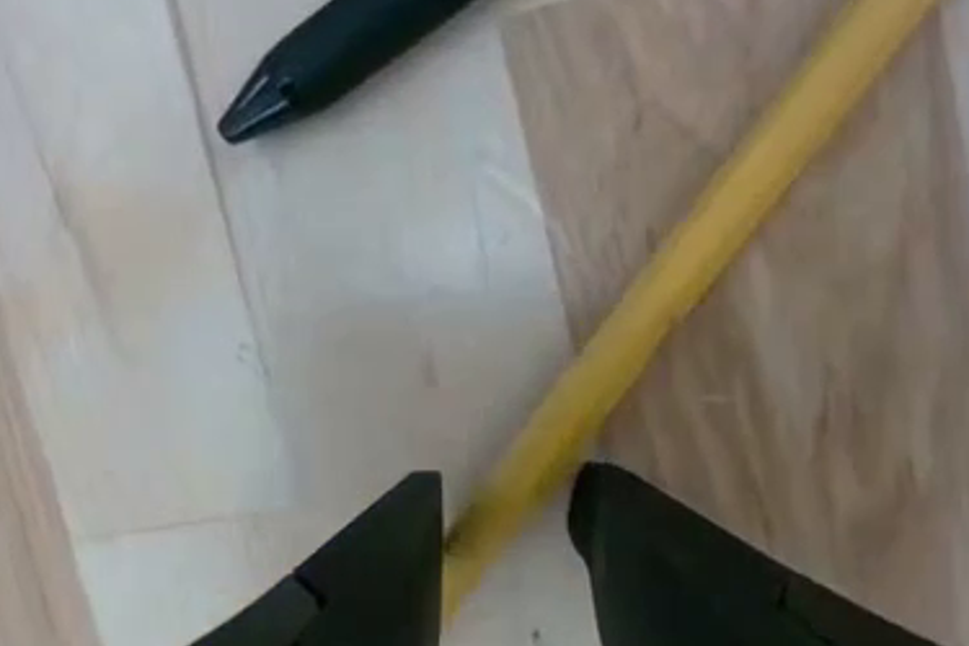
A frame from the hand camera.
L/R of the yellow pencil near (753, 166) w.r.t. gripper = right
